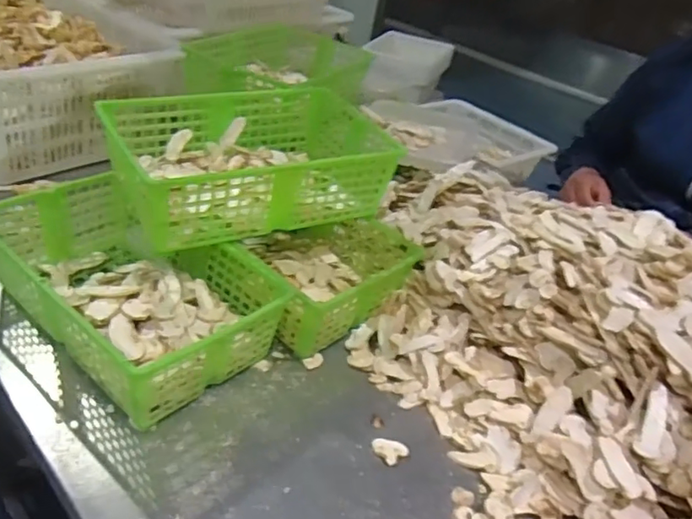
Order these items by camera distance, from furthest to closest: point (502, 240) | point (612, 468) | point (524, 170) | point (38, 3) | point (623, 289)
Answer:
1. point (524, 170)
2. point (38, 3)
3. point (502, 240)
4. point (623, 289)
5. point (612, 468)

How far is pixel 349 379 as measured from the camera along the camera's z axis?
2.285 ft

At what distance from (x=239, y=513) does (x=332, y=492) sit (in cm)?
9.4

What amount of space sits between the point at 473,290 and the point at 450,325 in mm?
52

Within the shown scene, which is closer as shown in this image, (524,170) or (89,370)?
(89,370)

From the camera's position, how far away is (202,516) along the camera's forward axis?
507 millimetres

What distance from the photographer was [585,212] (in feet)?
2.816

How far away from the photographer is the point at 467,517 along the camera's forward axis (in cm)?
56.8

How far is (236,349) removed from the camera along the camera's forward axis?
0.614 m

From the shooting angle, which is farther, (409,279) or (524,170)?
(524,170)

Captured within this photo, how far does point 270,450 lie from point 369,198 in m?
0.357

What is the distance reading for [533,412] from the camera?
0.646 meters

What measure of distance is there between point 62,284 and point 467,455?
527 mm

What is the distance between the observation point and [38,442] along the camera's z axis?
52.5cm

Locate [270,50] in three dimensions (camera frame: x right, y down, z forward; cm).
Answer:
(-15.0, -40.2, 115.2)

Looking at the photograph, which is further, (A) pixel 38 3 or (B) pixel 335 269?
(A) pixel 38 3

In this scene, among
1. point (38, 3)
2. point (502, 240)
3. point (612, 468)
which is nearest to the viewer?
point (612, 468)

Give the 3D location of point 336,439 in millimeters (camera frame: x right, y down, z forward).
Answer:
(-11, 196, 612)

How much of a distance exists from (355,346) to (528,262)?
0.231 meters

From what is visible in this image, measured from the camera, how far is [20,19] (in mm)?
1010

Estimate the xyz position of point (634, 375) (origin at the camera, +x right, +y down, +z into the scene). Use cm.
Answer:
(30.0, 12.4, 62.4)

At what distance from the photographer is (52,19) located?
40.36 inches

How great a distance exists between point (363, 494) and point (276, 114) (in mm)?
545
